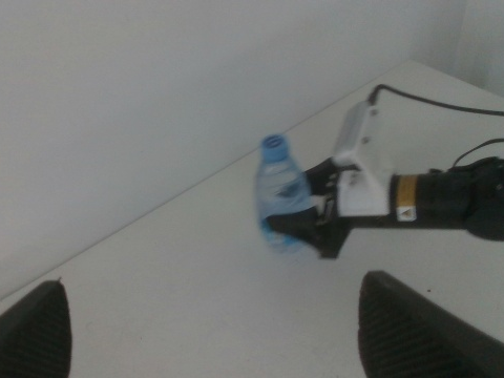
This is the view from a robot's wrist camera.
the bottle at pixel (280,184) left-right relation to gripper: right
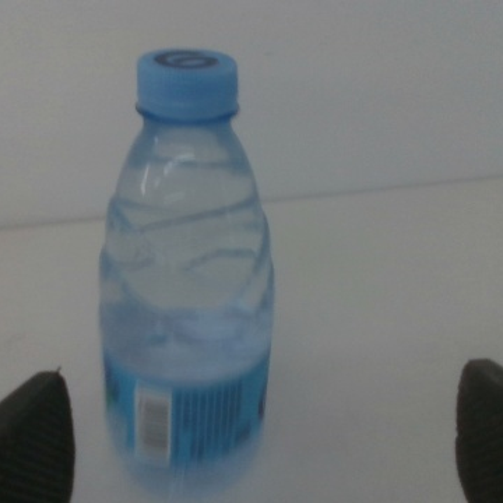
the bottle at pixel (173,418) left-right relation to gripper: left
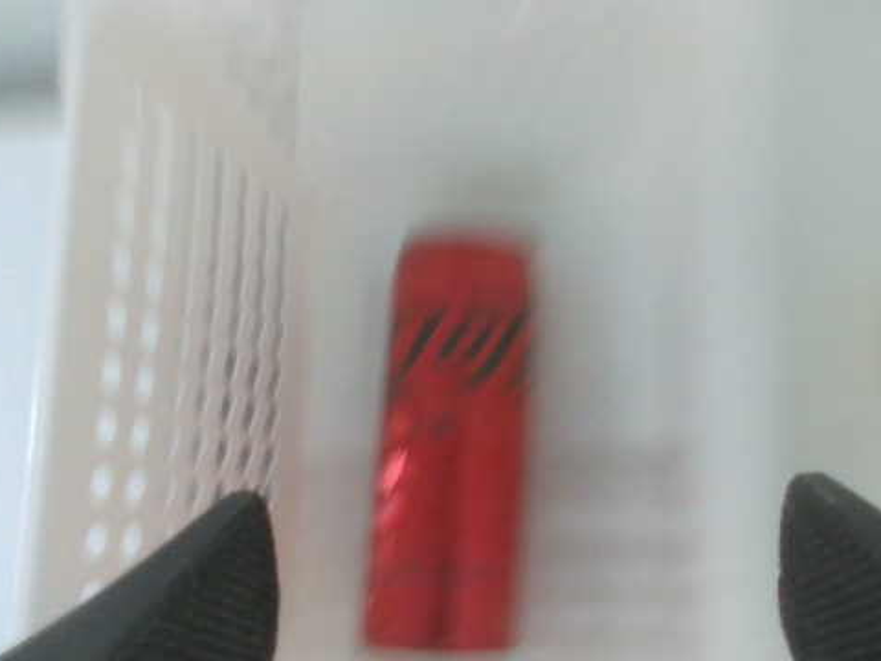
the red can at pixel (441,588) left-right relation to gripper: left
